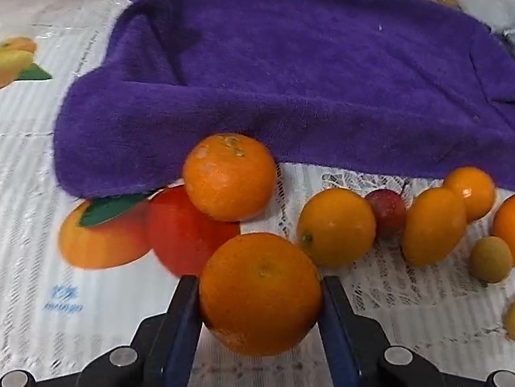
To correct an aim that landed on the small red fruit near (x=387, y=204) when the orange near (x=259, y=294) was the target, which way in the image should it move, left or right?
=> Left.
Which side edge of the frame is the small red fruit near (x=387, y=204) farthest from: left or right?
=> Left.
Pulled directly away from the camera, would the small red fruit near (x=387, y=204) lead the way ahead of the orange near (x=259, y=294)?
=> Yes.
